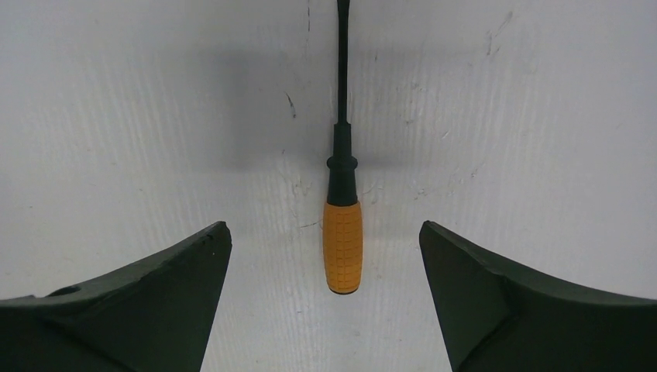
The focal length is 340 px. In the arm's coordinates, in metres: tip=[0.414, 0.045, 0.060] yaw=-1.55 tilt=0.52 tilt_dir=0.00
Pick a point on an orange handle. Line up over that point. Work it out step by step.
Orange handle: pixel (343, 217)
Going straight down, the gripper lands at: (326, 203)
Error right in the image ~ 0.009 m
Error up in the image ~ -0.006 m
Image right, in the arm's axes = (cos(yaw), sin(yaw)) = (cos(-1.55), sin(-1.55)) = (0.021, -1.000)
Image up, in the arm's axes = (-sin(yaw), cos(yaw)) = (1.000, 0.021)
Move = error right * image right + error up * image up = 0.009 * (0.021, -1.000) + (-0.006) * (1.000, 0.021) = (-0.006, -0.009) m
Target = tip + move = (0.414, 0.045) + (-0.006, -0.009) = (0.408, 0.036) m
Length of the move = sqrt((-0.006)**2 + (-0.009)**2) = 0.011 m
Lined up already (within 0.02 m)? 0.011 < 0.02, so yes
